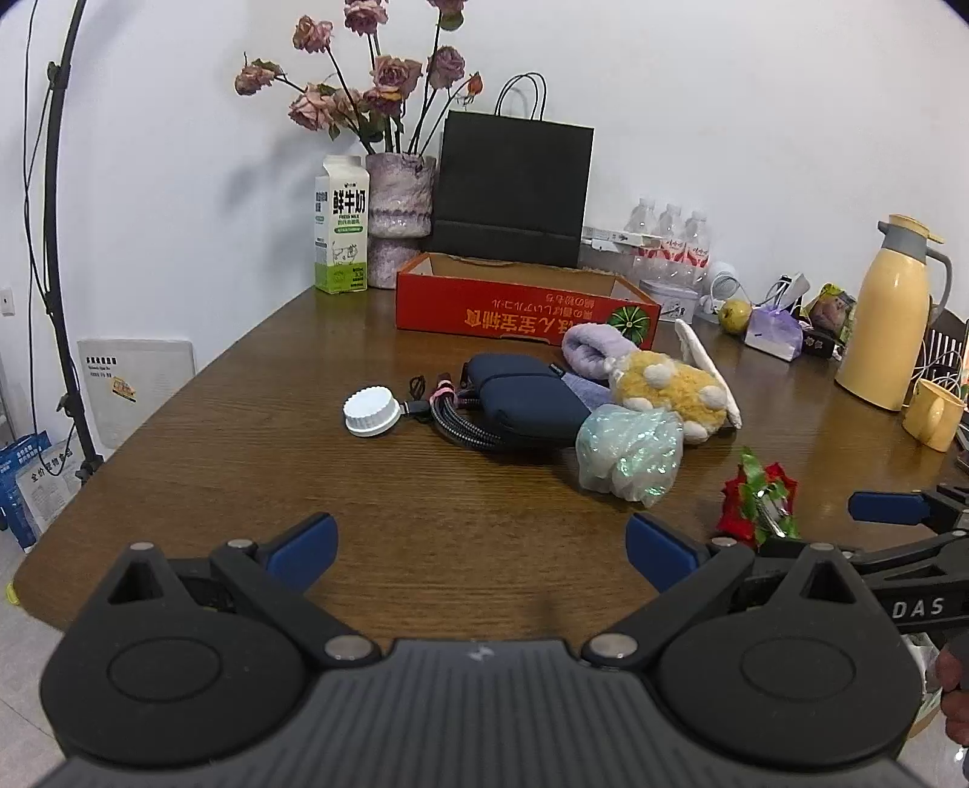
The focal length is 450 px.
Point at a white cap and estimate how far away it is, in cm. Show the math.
Pixel: (371, 411)
Edge pixels: (346, 424), (395, 399)
Size in pixels = √((395 − 346)² + (424 − 399)²) = 55 px
Real size ≈ 3.9 cm
Depth = focal length × real size ÷ size in pixels = 450 × 3.9 ÷ 55 = 31.9 cm
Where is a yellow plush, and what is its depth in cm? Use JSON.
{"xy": [644, 379], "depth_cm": 32.6}
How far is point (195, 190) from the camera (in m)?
0.741
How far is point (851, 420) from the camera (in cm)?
44.8
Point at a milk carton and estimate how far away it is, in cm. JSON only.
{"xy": [341, 187], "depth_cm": 63.2}
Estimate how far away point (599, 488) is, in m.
0.275
